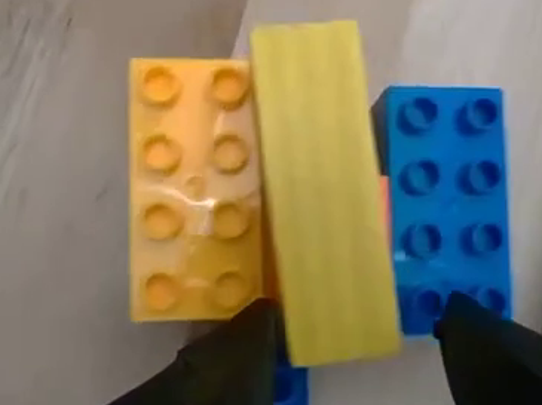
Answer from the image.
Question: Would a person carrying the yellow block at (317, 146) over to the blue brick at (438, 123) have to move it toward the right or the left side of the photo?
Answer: Right

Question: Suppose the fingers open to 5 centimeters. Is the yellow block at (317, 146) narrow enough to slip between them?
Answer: Yes

